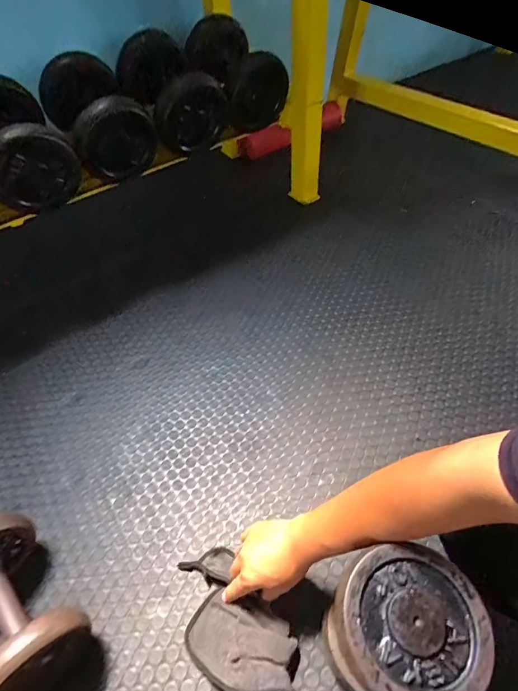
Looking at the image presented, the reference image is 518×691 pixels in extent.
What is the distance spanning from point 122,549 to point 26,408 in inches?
14.33

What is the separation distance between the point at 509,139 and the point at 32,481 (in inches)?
59.23

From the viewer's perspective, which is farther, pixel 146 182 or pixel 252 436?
pixel 146 182

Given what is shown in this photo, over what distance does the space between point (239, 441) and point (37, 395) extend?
0.44 meters

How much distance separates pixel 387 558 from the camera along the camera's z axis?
40.2cm

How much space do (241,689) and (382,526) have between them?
0.29m

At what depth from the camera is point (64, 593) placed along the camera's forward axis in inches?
23.16

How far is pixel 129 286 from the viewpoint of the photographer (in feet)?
3.25

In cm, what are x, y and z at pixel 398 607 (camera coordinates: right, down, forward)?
(13.3, 25.0, 37.4)

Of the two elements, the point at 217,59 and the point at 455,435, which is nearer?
the point at 455,435

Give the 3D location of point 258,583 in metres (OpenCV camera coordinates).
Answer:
(-0.001, 0.302, 0.497)

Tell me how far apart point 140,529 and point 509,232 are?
1.09m

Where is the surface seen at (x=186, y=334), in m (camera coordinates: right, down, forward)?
(-0.167, -0.026, 0.900)

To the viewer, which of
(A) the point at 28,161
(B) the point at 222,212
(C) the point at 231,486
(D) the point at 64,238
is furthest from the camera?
(B) the point at 222,212

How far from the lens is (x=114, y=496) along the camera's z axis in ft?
2.21

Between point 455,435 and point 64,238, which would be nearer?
point 455,435

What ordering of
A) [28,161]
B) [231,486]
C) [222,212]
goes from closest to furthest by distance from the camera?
[231,486]
[28,161]
[222,212]

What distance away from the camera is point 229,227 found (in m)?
1.06

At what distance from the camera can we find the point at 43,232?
2.781 feet

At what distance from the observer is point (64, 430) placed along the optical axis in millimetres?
755

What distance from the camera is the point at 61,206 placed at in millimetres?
840

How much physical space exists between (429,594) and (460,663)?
0.174 ft

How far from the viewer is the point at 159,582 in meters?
0.59
